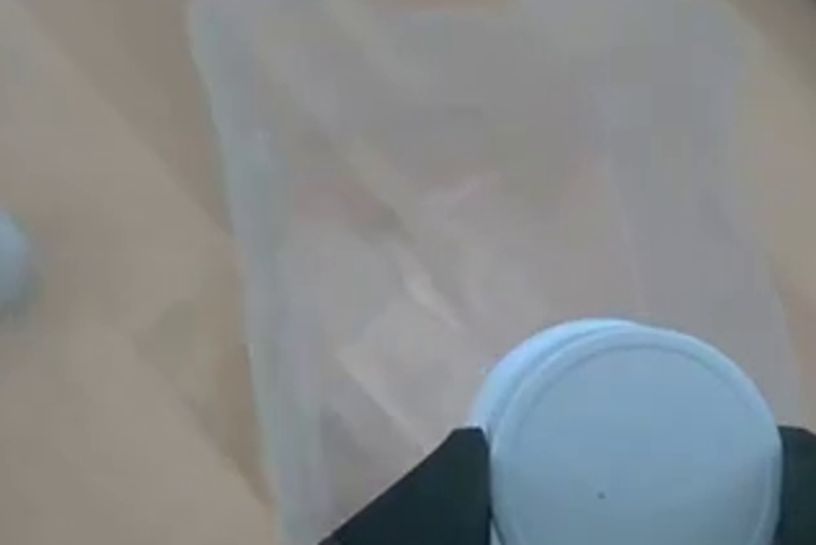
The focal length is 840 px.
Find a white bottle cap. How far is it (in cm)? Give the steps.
Position in the image: (621, 417)
Edge pixels: (493, 505), (777, 438)
Size in the image = √((777 − 493)² + (505 − 438)²) = 292 px
Physical size ≈ 3.4 cm
Distance = focal length × physical size ÷ size in the image = 840 × 3.4 ÷ 292 = 9.8 cm
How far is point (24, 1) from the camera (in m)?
0.287
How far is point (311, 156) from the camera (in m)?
0.291
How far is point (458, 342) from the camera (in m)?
0.285
